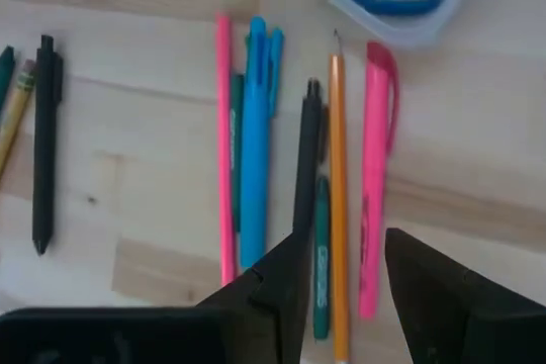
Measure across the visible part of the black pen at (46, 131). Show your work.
Real size: about 14.4 cm
Edge pixels: (42, 254), (50, 37)
Size in pixels = sqrt((50 - 42)^2 + (254 - 37)^2) = 217 px
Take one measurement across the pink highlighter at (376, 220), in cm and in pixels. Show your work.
Real size: about 13.6 cm
Edge pixels: (372, 318), (384, 46)
Size in pixels = sqrt((384 - 372)^2 + (318 - 46)^2) = 272 px
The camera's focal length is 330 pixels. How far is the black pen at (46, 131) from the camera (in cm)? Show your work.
Depth = focal length * real size / size in pixels = 330 * 14.4 / 217 = 21.9 cm
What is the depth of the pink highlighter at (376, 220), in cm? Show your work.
Depth = focal length * real size / size in pixels = 330 * 13.6 / 272 = 16.5 cm
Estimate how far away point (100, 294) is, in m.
0.22
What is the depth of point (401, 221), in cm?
16.6
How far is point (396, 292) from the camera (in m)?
0.09
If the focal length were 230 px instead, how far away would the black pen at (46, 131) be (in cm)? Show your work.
Depth = focal length * real size / size in pixels = 230 * 14.4 / 217 = 15.3 cm
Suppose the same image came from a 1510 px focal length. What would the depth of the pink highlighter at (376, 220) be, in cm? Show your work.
Depth = focal length * real size / size in pixels = 1510 * 13.6 / 272 = 75.5 cm
